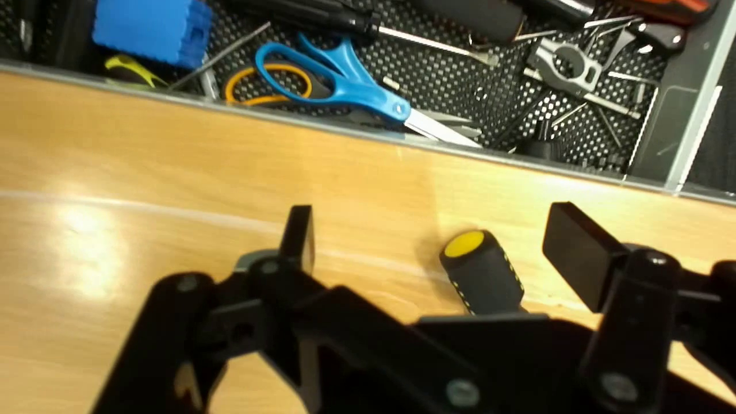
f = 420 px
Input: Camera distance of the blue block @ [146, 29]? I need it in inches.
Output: approx. 12.6 inches
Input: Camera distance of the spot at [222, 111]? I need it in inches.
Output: approx. 8.9 inches
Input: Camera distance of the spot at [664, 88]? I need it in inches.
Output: approx. 15.5 inches
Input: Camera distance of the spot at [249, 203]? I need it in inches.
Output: approx. 9.3 inches
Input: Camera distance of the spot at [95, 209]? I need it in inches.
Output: approx. 9.2 inches
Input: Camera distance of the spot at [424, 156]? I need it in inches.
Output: approx. 9.4 inches
